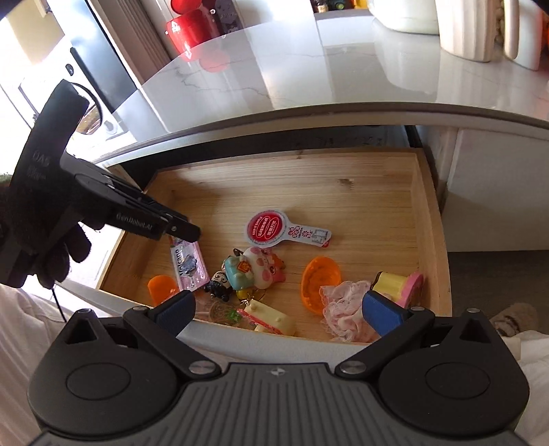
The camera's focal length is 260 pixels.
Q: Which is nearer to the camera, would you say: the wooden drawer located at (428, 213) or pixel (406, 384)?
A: Pixel (406, 384)
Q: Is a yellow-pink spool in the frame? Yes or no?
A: Yes
